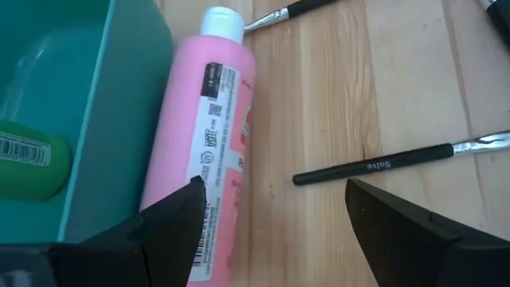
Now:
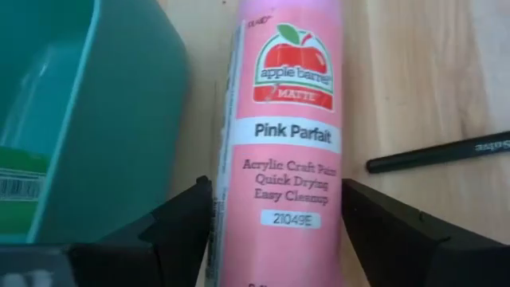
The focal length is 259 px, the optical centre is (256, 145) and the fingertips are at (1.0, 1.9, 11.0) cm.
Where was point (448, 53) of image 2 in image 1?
[356, 96]
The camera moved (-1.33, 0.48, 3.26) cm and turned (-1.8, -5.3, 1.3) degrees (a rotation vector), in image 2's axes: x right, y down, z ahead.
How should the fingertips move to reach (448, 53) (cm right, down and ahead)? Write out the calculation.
Same point in image 1: (356, 96)
Lens distortion: small
Without the rotation = (356, 96) rotated by (1.8, 5.3, -1.3) degrees = (384, 83)
Shift in x = 384 − 448 = -64 px
Pixels from centre = 384 − 256 = 128 px
Depth = (focal length × move right − pixels from centre × move ahead) ÷ shift = (259 × (-1.33) − 128 × 3.26) ÷ (-64) = (-344.47 − 417.28) ÷ (-64) = -761.75 ÷ (-64) = 11.9 cm
Right of the camera = (x − centre x) × depth ÷ focal length = (448 − 256) × 11.9 ÷ 259 = 8.8 cm
Down from the camera = (y − centre y) × depth ÷ focal length = (53 − 145) × 11.9 ÷ 259 = -4.2 cm
Offset = (right, down, depth) − fingertips = (8.8, -4.2, 11.9) − (1.0, 1.9, 11.0) = (7.8, -6.1, 0.9) cm
Between the fingers? no
